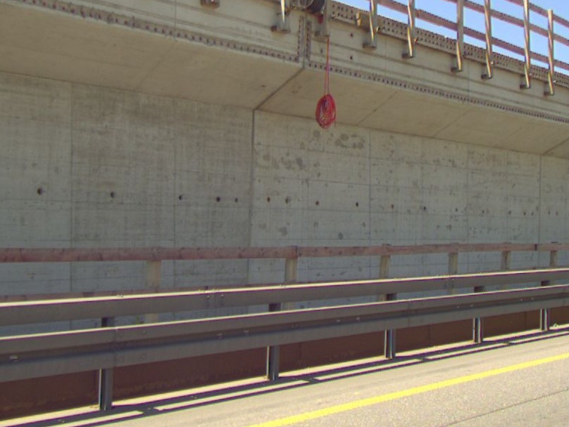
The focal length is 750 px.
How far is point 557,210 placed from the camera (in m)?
19.9

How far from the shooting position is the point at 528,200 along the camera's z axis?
18.8 meters

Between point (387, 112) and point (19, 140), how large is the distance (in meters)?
7.22

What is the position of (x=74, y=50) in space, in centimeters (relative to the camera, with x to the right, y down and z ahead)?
(-267, -198, 926)

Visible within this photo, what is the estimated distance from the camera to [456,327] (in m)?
11.2

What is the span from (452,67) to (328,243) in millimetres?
4101

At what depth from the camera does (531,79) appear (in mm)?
16735

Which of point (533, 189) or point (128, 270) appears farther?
point (533, 189)

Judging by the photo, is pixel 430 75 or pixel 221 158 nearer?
pixel 221 158

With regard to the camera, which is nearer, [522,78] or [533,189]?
[522,78]

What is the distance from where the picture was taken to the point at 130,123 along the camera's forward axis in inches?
411

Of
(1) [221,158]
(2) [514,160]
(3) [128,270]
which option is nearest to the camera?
(3) [128,270]

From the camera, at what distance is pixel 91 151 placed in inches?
392

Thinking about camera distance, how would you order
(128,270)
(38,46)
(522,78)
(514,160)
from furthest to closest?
(514,160) > (522,78) > (128,270) > (38,46)

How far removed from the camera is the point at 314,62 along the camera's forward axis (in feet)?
38.7

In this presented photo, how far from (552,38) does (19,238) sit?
12.9 meters

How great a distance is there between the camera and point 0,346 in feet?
29.5

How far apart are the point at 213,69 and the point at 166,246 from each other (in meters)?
2.57

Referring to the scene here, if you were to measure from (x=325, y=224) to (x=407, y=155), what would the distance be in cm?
285

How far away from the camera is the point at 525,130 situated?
1759 cm

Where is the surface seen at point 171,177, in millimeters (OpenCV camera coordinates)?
(-1690, -509, 10974)

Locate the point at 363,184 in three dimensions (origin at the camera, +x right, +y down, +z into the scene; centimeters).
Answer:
(145, -53, 1424)

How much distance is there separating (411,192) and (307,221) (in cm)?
311
